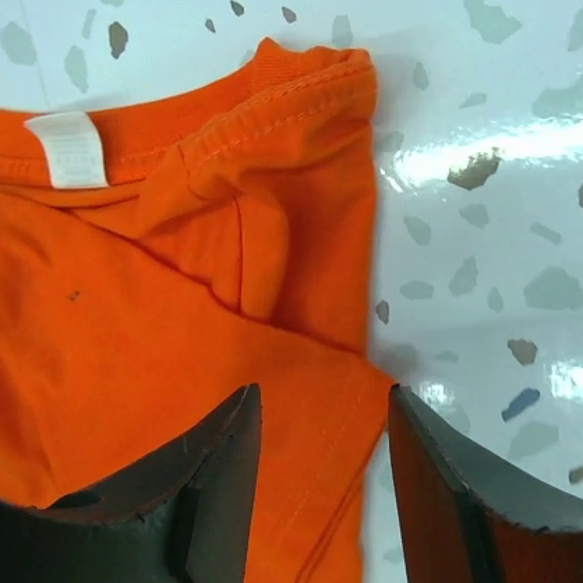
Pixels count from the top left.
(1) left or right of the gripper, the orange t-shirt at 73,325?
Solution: left
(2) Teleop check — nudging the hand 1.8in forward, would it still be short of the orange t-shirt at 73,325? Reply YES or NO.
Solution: YES
